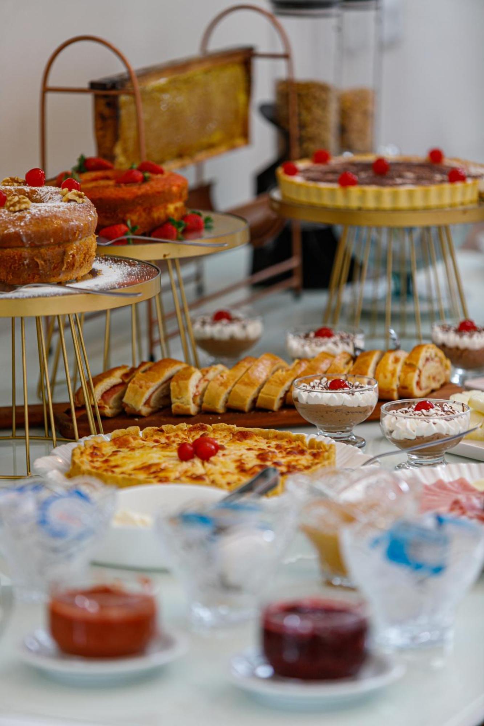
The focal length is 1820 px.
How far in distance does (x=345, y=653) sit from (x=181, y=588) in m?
0.66

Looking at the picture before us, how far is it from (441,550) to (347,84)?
5764 mm

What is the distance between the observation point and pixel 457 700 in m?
2.42

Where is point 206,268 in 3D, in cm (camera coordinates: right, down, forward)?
(-18, -48, 913)

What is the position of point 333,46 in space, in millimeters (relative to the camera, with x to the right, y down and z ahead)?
(391, -1353, 7773)

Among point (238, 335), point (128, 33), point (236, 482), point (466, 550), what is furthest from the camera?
point (128, 33)

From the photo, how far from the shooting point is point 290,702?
2.33 meters

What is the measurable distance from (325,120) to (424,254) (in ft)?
4.48

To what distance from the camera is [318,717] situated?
2.33 m

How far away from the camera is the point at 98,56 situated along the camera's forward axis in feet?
24.2

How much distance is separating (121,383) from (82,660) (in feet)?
7.57

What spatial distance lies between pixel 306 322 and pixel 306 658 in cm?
512

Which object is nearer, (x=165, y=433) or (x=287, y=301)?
(x=165, y=433)

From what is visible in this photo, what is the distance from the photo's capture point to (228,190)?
9.89m

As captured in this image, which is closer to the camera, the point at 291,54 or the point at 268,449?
the point at 268,449

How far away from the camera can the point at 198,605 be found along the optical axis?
8.44ft

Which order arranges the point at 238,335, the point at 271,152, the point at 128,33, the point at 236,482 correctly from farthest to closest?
the point at 271,152
the point at 128,33
the point at 238,335
the point at 236,482

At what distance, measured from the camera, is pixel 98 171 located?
5.14 meters

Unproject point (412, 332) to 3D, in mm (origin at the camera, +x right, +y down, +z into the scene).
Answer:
(657, -117, 6999)

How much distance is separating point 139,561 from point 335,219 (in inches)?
112

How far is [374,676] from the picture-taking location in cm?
232

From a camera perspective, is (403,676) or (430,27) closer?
(403,676)

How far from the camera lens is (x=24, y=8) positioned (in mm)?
6639
